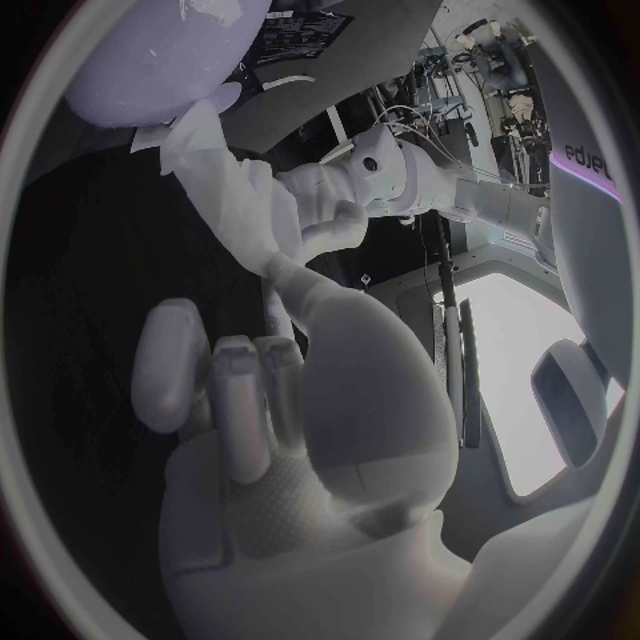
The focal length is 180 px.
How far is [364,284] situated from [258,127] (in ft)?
9.551

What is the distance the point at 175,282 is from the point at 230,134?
40.6 cm

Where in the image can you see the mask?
[219, 199]

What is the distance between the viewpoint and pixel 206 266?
0.621 meters

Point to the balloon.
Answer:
(155, 55)

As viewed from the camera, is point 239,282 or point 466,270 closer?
point 239,282

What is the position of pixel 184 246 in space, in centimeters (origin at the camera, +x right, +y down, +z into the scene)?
(-48.1, -21.8, 54.0)

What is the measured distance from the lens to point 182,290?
1.690 ft

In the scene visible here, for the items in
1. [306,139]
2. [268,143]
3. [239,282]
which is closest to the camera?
[268,143]

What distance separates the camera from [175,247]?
0.505 m

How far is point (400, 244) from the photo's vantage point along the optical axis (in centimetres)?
259.7

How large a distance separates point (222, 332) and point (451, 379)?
2.622 ft

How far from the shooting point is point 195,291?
0.566 meters

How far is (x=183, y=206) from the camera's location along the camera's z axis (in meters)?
0.539

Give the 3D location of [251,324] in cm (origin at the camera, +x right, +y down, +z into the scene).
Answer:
(-29.9, 1.6, 80.4)

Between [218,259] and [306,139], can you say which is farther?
[306,139]

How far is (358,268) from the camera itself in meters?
3.003

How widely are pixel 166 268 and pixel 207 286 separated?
0.567ft

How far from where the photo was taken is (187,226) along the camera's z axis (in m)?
0.555
